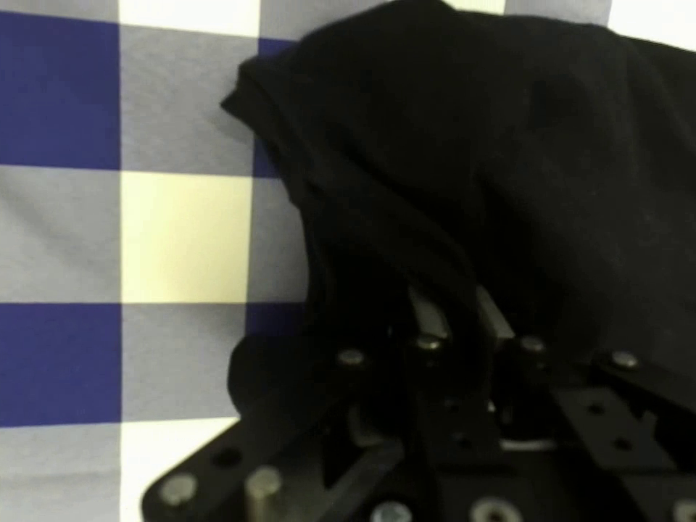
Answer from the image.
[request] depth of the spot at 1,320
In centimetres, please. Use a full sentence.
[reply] The distance from the camera to the spot at 1,320 is 17.0 centimetres.
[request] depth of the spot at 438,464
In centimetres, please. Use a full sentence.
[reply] The distance from the camera to the spot at 438,464 is 8.4 centimetres.
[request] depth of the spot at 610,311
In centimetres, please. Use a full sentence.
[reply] The distance from the camera to the spot at 610,311 is 16.7 centimetres.
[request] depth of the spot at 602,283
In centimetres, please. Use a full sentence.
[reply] The distance from the camera to the spot at 602,283 is 16.6 centimetres.
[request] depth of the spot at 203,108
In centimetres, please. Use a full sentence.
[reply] The distance from the camera to the spot at 203,108 is 16.7 centimetres.
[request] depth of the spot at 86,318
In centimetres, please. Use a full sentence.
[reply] The distance from the camera to the spot at 86,318 is 17.5 centimetres.
